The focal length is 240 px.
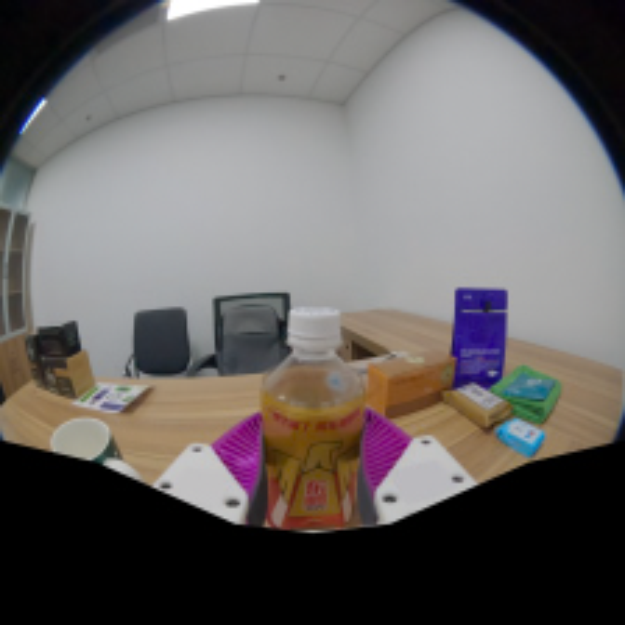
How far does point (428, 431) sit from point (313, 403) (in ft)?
0.943

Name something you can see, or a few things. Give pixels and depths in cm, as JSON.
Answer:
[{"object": "table", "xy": [196, 408], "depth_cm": 38.0}]

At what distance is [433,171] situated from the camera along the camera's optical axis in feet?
3.119

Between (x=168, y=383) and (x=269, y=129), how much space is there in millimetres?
1807

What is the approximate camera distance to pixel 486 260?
794 millimetres

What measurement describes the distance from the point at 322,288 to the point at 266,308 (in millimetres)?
568

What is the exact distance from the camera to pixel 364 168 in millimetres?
1532

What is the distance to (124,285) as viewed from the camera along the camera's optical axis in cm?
126.7

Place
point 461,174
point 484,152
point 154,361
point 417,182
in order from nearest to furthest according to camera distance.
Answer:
point 484,152 → point 461,174 → point 417,182 → point 154,361

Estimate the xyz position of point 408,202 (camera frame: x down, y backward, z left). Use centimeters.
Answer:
(-60.3, -118.4, -52.5)

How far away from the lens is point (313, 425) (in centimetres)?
9.5

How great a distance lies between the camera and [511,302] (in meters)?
0.698

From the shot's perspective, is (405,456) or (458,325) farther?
(458,325)

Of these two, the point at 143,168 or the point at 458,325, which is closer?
the point at 458,325

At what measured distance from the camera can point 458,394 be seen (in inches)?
12.82

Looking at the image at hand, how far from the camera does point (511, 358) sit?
0.508 meters

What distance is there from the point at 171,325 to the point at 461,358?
55.55 inches

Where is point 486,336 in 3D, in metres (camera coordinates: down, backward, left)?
(0.048, -0.375, -0.328)
